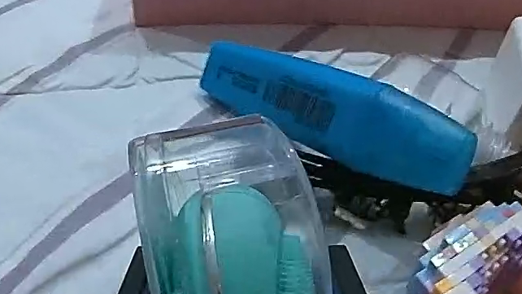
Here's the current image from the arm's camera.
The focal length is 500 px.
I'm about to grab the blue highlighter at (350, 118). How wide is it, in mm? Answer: Approximately 25 mm.
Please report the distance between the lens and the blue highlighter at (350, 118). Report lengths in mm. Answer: Somewhere near 138 mm.
